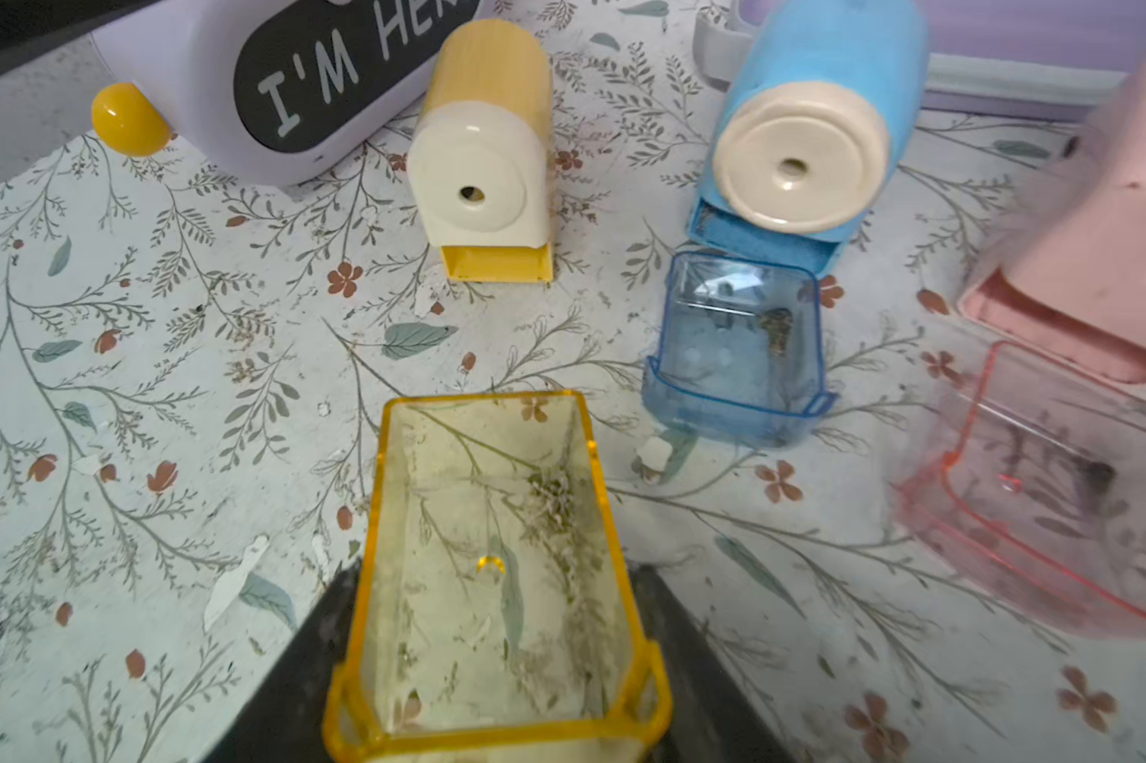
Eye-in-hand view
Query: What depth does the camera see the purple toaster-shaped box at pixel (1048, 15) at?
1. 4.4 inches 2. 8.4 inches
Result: 2.
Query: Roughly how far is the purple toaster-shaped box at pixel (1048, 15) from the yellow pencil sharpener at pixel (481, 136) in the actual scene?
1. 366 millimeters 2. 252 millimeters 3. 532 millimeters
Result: 2.
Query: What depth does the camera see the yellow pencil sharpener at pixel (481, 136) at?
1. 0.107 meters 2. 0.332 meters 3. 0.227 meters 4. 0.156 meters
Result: 4.
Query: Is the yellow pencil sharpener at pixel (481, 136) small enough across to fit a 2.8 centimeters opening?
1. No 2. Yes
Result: 1.
